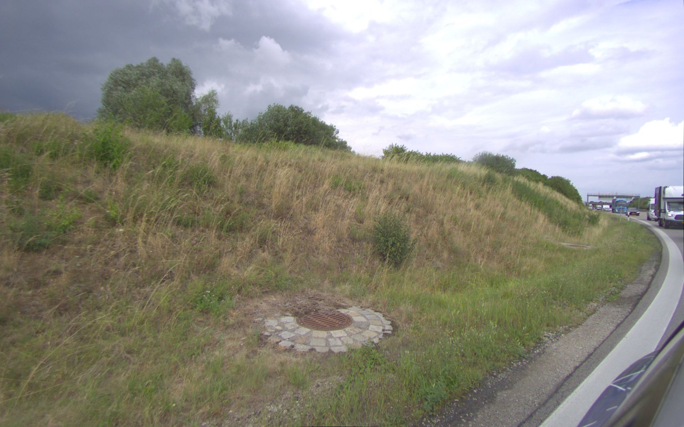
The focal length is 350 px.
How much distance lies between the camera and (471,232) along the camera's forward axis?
1199cm

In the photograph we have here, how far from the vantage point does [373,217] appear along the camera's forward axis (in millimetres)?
8394

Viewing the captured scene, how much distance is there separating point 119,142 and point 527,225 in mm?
16323

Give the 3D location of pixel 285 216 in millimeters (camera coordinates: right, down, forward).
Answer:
(-1158, 154, 7912)

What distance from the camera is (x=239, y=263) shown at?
6.09 meters

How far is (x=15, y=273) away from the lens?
4323mm

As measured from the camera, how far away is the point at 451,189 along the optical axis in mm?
15462

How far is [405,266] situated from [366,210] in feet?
7.70

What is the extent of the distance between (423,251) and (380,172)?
4.49 m

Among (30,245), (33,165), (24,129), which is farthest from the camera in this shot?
(24,129)

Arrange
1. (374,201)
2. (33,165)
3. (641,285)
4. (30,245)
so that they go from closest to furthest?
(30,245), (33,165), (641,285), (374,201)

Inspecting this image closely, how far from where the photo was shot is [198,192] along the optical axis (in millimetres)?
7170

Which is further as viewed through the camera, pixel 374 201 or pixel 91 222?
pixel 374 201

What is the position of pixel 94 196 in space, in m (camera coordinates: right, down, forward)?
(-4.07, -0.21, 5.94)

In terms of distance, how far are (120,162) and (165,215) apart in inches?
75.7

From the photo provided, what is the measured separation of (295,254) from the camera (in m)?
6.58

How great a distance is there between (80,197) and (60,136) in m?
1.76

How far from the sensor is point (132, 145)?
7649mm

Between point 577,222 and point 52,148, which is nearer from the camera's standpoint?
point 52,148

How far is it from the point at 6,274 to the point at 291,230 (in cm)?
450

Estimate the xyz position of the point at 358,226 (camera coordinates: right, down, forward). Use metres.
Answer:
(0.53, 0.41, 9.11)

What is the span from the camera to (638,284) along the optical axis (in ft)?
24.3

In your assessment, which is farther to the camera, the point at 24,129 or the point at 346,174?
the point at 346,174
